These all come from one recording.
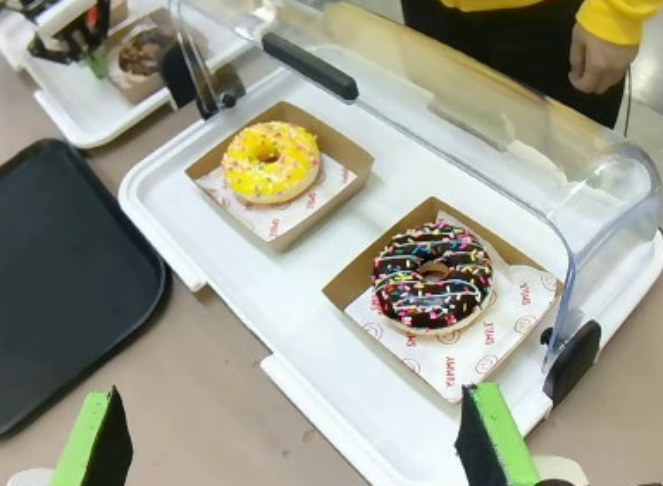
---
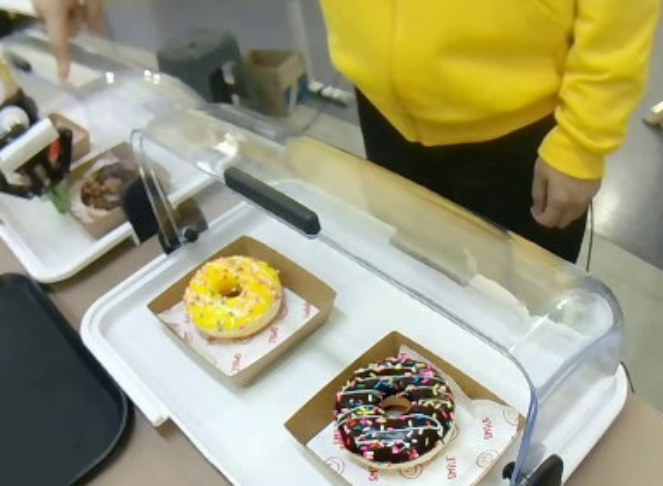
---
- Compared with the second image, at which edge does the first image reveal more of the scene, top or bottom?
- bottom
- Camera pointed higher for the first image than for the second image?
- no
